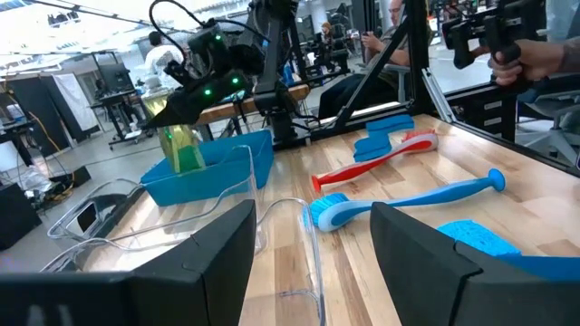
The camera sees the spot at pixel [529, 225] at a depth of 32.8 centimetres.
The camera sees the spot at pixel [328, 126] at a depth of 79.3 centimetres.
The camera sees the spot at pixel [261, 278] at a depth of 35.3 centimetres.
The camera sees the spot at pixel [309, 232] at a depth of 42.0 centimetres.
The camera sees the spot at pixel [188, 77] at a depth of 55.2 centimetres.
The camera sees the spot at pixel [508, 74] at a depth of 45.3 centimetres.
